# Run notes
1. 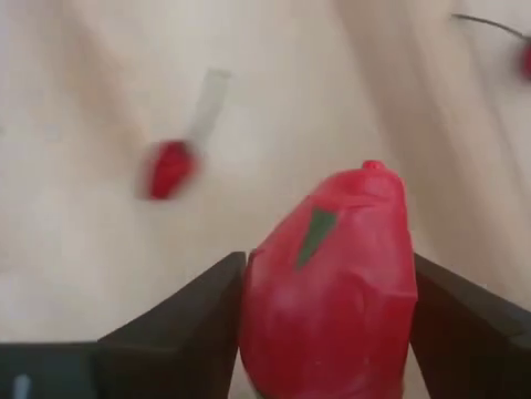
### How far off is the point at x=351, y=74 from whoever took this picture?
16.1 cm.

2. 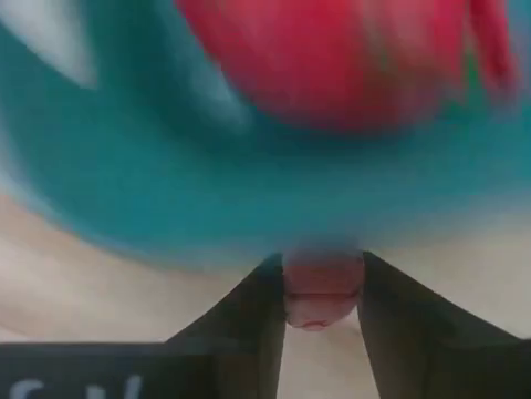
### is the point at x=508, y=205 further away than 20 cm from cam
No.

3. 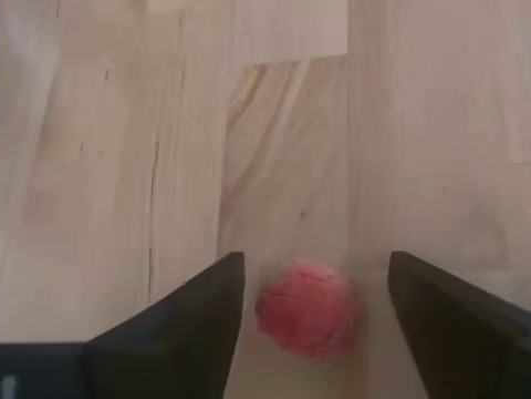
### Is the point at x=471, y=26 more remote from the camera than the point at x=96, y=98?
No.

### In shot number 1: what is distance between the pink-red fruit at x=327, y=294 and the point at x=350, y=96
10.8 cm.

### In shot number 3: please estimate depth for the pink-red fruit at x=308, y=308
9.4 cm.

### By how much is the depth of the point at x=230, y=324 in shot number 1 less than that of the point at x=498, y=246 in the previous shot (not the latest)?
2.5 cm.

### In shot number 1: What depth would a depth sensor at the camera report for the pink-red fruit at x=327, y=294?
8.4 cm.

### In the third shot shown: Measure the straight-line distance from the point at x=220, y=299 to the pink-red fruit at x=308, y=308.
2.7 cm.

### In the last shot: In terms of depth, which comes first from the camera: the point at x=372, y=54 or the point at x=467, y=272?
The point at x=467, y=272.

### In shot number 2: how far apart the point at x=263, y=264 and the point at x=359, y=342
6.0 cm.

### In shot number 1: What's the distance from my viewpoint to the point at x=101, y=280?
19.1 cm.

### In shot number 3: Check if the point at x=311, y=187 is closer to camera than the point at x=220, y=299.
No.

